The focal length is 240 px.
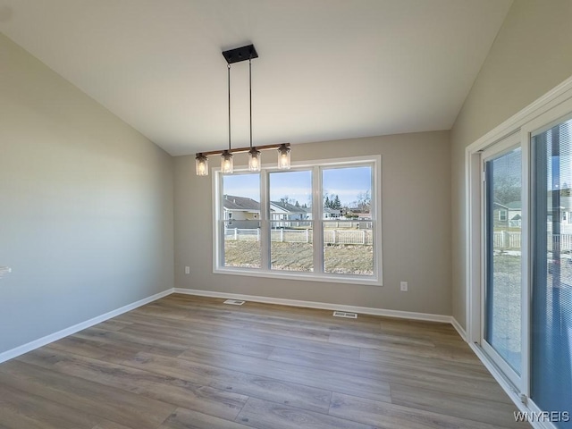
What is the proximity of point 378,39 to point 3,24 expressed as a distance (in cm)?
340

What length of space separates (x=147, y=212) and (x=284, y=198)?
2.21 meters

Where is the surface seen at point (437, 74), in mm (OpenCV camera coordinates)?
(1489, -1375, 2381)

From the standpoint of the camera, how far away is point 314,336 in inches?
109

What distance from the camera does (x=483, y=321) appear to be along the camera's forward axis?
96.0 inches

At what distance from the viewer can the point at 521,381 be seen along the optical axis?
5.74 feet

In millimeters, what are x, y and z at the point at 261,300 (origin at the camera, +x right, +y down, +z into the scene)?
(-395, 1385, 3889)

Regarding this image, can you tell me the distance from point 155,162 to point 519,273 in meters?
4.71

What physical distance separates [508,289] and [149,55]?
392 cm

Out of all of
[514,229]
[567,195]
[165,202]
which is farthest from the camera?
[165,202]

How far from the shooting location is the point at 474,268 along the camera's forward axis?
250 cm

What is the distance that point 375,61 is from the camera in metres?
2.29

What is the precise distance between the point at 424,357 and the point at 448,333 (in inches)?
28.8

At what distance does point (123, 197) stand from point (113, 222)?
382 millimetres

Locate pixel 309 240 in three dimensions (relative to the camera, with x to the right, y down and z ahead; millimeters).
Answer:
(372, 414, 3799)

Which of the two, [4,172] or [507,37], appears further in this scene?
[4,172]

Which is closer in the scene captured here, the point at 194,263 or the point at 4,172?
the point at 4,172

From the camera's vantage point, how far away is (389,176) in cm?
332

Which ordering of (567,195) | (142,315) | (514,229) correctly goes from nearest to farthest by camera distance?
(567,195) → (514,229) → (142,315)

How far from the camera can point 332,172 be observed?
3.69 m

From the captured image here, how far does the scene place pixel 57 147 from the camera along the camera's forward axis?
9.06 ft

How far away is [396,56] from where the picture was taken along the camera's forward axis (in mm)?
2232

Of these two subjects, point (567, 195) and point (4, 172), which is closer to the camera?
point (567, 195)
